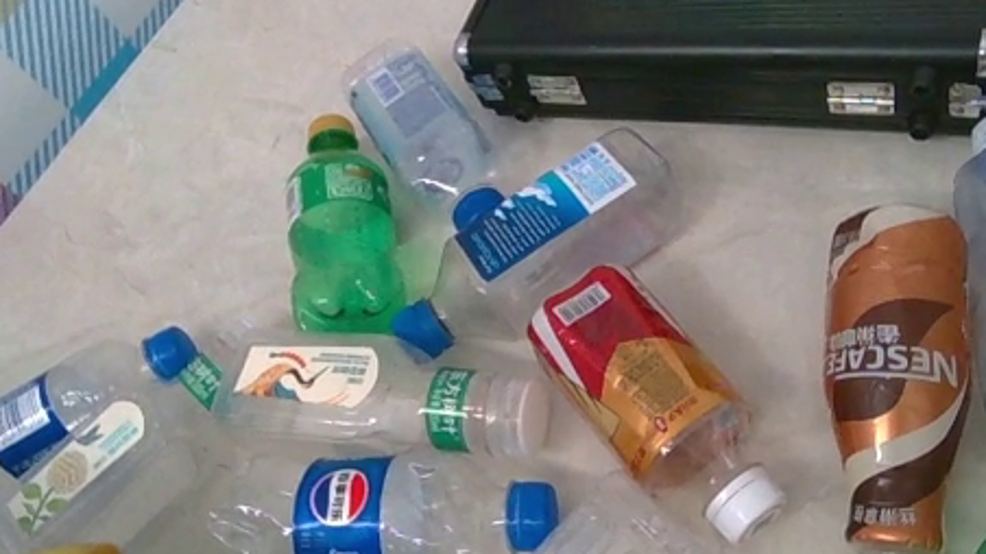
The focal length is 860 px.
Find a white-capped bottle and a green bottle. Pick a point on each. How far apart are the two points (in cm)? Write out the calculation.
White-capped bottle: at (299, 387), depth: about 41.3 cm
Green bottle: at (347, 284), depth: about 44.9 cm
Offset across the image: about 5.1 cm
Depth offset = 44.9 - 41.3 = 3.6 cm
Straight-line distance = sqrt(offset across the image^2 + depth offset^2) = sqrt(5.1^2 + 3.6^2) = 6.2 cm
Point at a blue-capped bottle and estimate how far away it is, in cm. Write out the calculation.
Position in the image: (419, 513)
Edges: (210, 520), (557, 515)
Span in pixels = sqrt((557 - 210)^2 + (520 - 515)^2) = 347 px
Physical span: about 16.1 cm
Depth = focal length * physical span / span in pixels = 860 * 16.1 / 347 = 39.9 cm
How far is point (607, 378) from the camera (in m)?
0.364
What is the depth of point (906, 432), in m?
0.322
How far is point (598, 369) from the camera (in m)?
0.367
